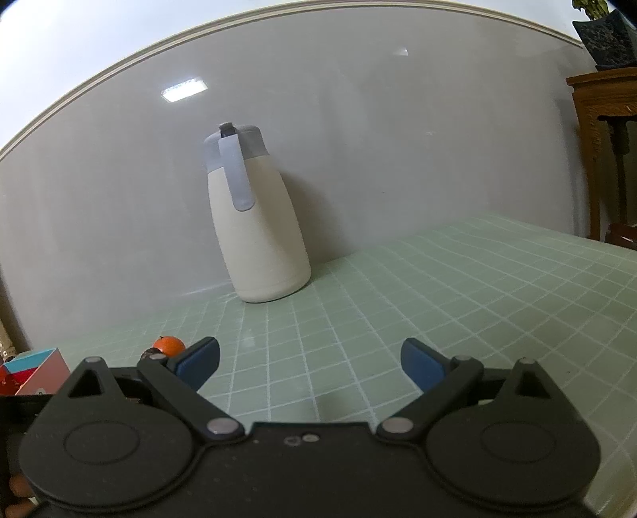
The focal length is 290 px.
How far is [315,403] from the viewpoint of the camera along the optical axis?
20.5 centimetres

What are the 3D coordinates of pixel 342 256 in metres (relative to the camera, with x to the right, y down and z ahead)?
(0.059, -0.028, 0.556)

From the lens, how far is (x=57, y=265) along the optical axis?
49.5 cm

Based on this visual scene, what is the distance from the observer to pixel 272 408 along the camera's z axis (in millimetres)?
210

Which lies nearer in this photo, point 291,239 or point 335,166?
point 291,239

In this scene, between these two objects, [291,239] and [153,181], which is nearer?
[291,239]

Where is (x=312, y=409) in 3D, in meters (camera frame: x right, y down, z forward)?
(0.001, 0.101, 0.200)

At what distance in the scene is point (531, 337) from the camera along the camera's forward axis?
0.609 feet

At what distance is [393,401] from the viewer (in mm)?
184

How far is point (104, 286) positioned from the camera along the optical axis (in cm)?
52.1

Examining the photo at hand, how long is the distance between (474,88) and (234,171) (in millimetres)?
564

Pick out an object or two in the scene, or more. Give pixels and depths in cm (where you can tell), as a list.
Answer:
- tangerine (169, 345): 29.4 cm
- wooden stand (590, 139)
- jug (257, 223): 39.3 cm

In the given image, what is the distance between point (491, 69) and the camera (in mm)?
484

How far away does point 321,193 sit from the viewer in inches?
20.63

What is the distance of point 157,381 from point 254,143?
381 mm

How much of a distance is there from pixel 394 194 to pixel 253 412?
463 mm

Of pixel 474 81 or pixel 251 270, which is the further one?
pixel 474 81

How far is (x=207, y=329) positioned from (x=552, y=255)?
0.489m
